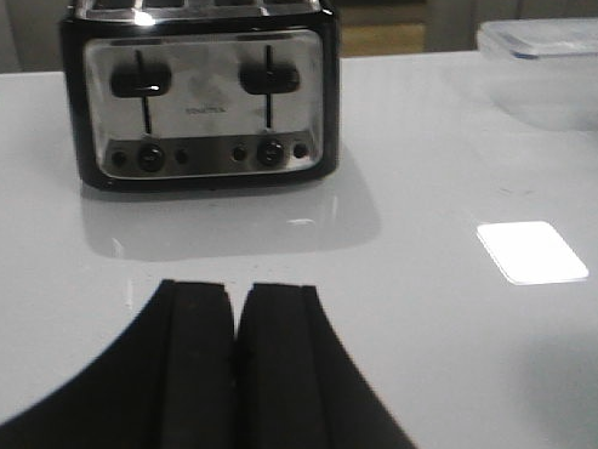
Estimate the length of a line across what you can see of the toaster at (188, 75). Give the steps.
True size ≈ 24.7 cm
Endpoints: (65, 78), (337, 72)
Size in pixels = √((337 − 65)² + (78 − 72)²) = 272 px
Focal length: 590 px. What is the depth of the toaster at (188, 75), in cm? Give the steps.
Depth = focal length × true size ÷ size in pixels = 590 × 24.7 ÷ 272 = 53.6 cm
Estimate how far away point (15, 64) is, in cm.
163.0
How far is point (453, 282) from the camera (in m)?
0.49
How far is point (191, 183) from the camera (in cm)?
59.0
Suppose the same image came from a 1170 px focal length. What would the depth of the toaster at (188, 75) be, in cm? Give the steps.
Depth = focal length × true size ÷ size in pixels = 1170 × 24.7 ÷ 272 = 106.2 cm
